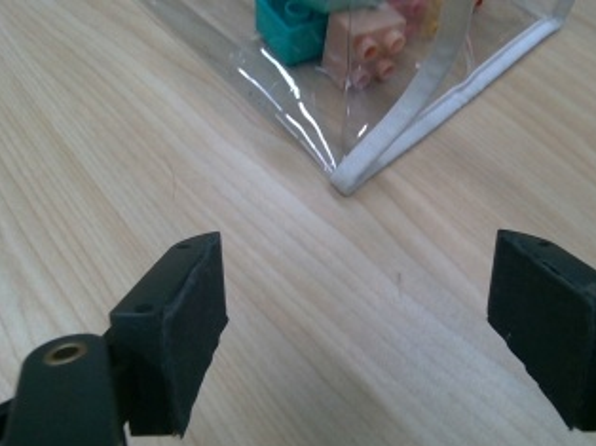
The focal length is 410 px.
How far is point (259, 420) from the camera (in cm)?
13.0
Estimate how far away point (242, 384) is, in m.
0.135
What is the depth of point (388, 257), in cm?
16.4
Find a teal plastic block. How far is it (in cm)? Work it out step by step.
Position in the image: (291, 25)
Edge pixels: (260, 33), (325, 33)
Apparent size = 325 − 260 = 65 px
Actual size ≈ 3.3 cm
Distance from the camera = focal length × actual size / apparent size = 410 × 3.3 / 65 = 20.8 cm
